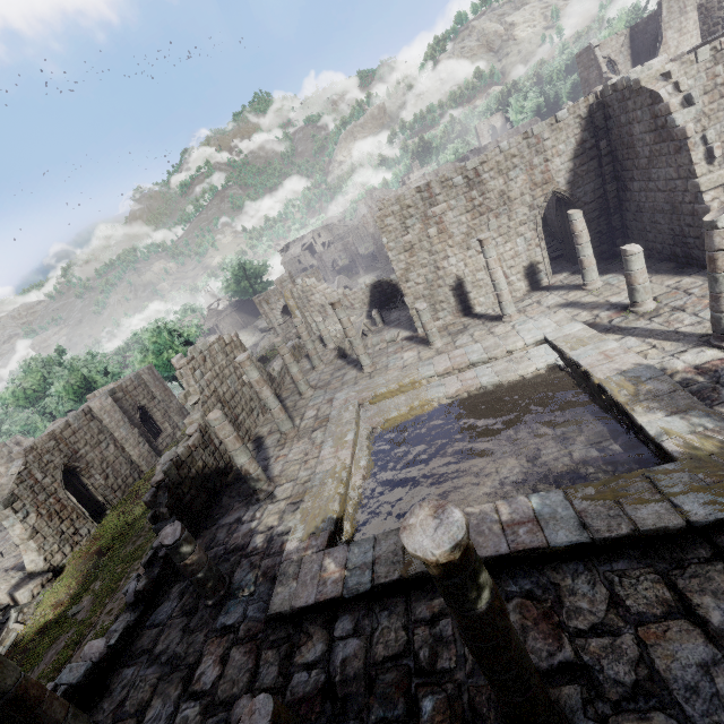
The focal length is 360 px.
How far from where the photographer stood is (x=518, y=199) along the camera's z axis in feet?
55.4

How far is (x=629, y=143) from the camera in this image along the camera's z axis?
557 inches

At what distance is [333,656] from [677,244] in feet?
56.8

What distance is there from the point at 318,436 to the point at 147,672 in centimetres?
811

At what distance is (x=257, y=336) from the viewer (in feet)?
224

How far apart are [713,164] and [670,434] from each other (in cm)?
1010

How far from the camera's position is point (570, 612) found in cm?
555

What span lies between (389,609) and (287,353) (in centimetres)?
1279

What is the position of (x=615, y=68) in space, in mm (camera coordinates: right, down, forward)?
(23020, -26609, 32812)

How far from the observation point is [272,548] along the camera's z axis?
9.91 metres

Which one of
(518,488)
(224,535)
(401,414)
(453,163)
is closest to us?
(518,488)

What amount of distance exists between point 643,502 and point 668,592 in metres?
1.38

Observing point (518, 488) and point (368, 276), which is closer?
point (518, 488)

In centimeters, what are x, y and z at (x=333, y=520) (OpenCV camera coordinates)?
(-75, 411, 935)

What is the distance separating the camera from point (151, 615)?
9.73 meters

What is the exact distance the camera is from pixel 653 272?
14.3 meters

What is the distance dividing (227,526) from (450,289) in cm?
1456

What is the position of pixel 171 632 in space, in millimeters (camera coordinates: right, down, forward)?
(-4681, 6654, 8891)

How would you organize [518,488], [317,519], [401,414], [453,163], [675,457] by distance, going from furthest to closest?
[453,163] > [401,414] > [317,519] > [518,488] > [675,457]

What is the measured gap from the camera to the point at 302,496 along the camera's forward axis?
1149 centimetres

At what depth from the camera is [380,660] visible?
245 inches

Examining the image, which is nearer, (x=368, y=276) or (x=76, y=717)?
(x=76, y=717)

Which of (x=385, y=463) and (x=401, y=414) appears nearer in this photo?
(x=385, y=463)
